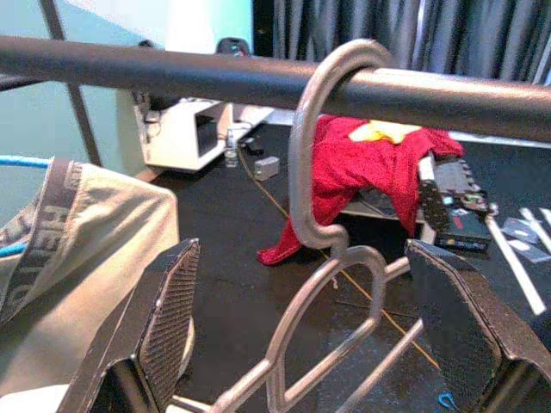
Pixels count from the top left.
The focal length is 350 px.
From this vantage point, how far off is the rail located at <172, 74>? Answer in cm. approx. 13.7 centimeters
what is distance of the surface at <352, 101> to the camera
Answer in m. approx. 0.121 meters
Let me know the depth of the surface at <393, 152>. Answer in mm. approx. 1292 millimeters
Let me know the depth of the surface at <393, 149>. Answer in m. approx. 1.311 meters
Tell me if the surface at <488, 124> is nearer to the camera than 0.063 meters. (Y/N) N
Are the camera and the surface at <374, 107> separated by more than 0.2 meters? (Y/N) N
